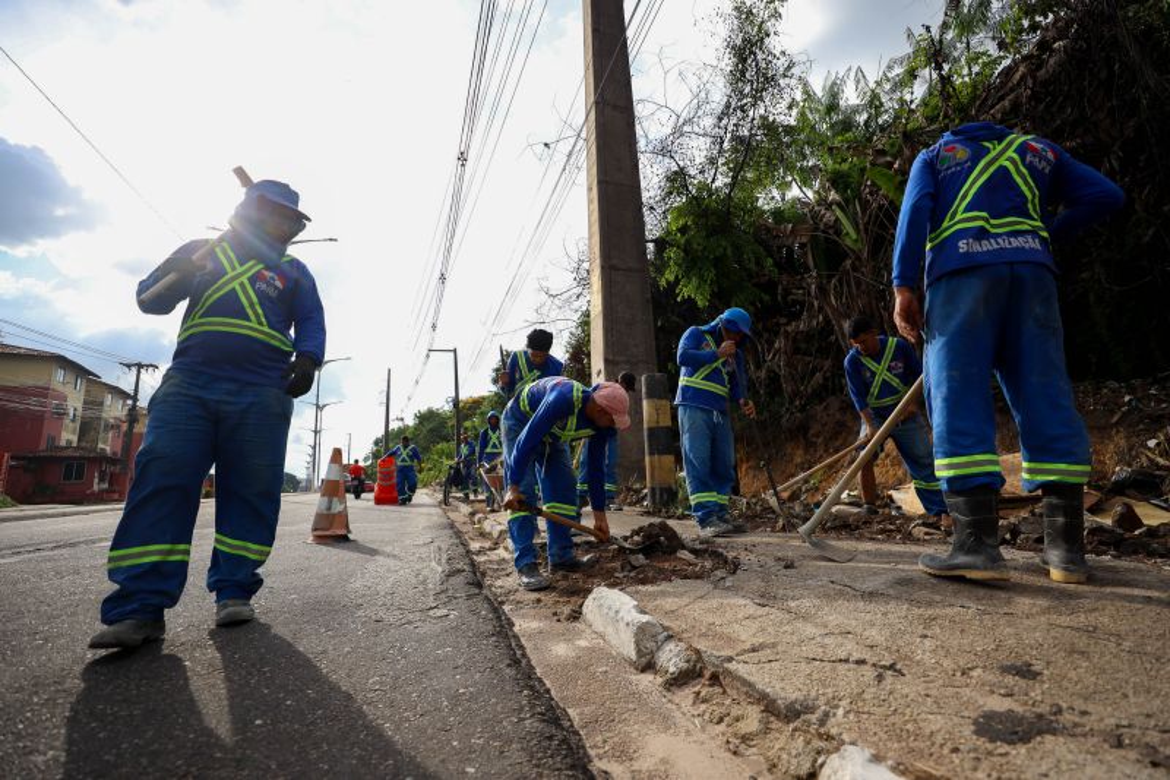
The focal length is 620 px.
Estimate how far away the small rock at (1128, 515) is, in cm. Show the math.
Edge pixels: (1111, 525), (1145, 525)
Physical size ≈ 19.4 cm
Size in pixels = 1145 - 1111 = 34 px
Distance from the camera = focal length × physical size / size in pixels = 620 × 19.4 / 34 = 353.8 cm
